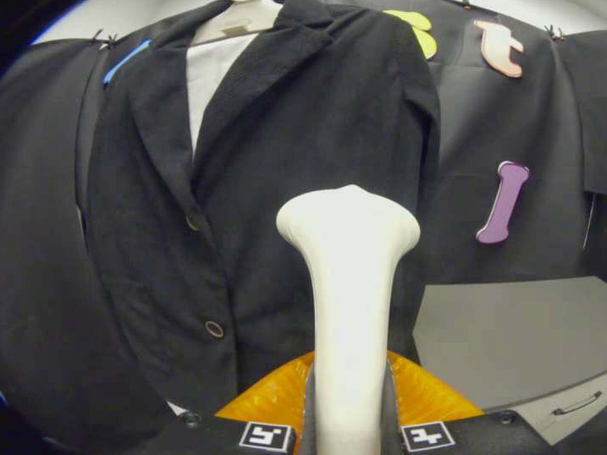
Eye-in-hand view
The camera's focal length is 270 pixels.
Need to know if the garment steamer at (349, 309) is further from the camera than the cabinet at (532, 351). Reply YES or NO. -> NO
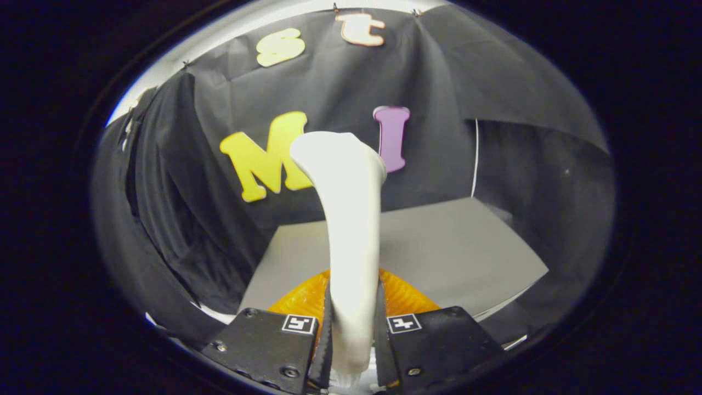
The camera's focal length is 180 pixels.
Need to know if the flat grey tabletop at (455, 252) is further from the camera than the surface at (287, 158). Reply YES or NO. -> NO
